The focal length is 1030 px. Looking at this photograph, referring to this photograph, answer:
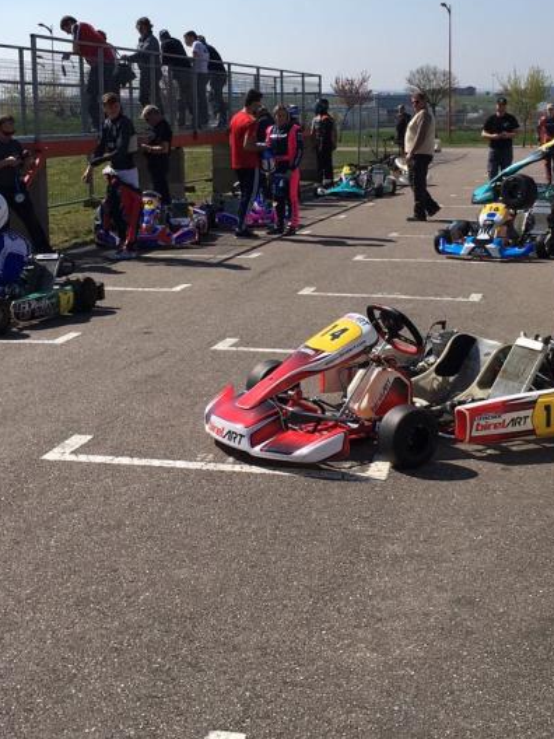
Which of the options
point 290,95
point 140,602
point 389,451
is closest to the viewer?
point 140,602

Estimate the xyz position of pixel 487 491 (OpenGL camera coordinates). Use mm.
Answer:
(999, -572, -4980)

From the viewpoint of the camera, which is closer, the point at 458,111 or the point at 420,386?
the point at 420,386

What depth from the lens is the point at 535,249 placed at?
40.1 feet

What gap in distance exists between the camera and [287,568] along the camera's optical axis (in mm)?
4177

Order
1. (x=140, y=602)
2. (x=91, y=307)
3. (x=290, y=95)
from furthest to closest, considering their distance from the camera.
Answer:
1. (x=290, y=95)
2. (x=91, y=307)
3. (x=140, y=602)

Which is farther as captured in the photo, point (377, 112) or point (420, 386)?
point (377, 112)

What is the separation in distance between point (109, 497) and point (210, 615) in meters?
1.28

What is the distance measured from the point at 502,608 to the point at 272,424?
1845 millimetres

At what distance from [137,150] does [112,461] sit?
8972 millimetres

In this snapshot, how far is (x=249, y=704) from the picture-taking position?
3.26 m

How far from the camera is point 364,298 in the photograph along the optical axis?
9858 millimetres

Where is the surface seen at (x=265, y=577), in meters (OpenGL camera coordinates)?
(-0.04, -0.79, -4.11)

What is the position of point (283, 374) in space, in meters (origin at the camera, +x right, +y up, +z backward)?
(0.03, -0.02, -5.51)

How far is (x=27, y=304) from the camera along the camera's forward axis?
8804mm

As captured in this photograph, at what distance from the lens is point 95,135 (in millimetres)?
15731

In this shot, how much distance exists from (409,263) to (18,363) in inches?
226

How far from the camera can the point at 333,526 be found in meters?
4.58

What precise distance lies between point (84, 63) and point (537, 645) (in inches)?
526

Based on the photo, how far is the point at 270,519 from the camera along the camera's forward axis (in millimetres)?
4664

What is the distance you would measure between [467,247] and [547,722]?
974 cm

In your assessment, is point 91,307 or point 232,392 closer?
point 232,392

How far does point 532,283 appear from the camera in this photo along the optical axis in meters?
10.7
